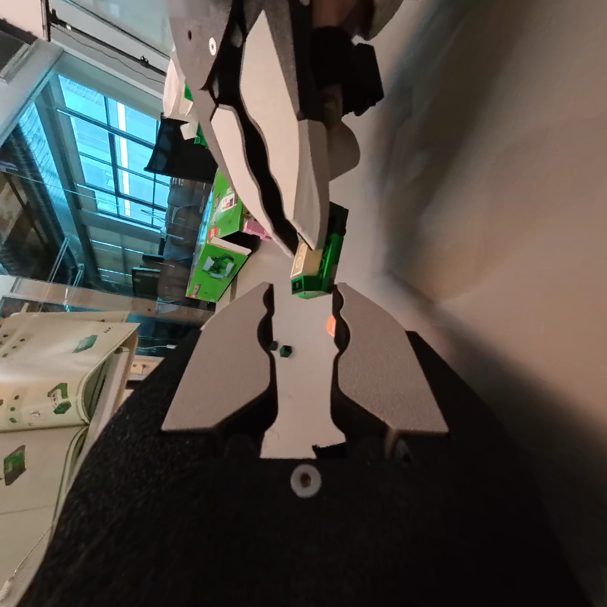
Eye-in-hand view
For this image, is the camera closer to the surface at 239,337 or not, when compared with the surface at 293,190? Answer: yes
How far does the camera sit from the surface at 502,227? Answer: approximately 104 millimetres
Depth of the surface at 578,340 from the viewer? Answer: approximately 79 millimetres
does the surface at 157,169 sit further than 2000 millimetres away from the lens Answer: no
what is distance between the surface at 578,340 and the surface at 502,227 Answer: approximately 49 millimetres
